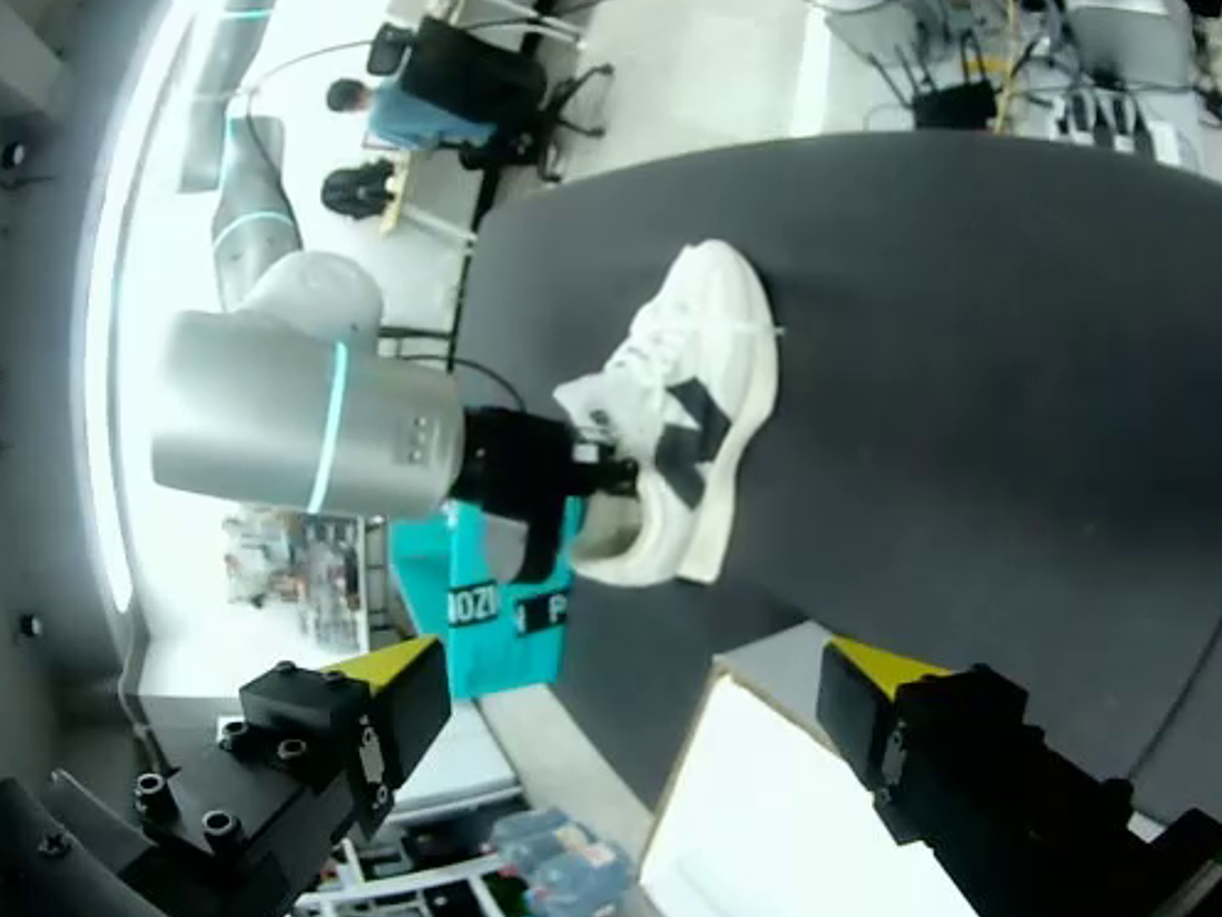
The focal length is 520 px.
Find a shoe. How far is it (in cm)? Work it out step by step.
Location: (698, 373)
Opposite edges: (666, 274), (666, 580)
Apparent size = 580 - 274 = 306 px
Physical size ≈ 24.6 cm
Distance = focal length × physical size / apparent size = 520 × 24.6 / 306 = 41.8 cm
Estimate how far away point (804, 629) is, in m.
0.344
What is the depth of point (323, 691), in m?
0.064
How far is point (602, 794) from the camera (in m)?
1.964
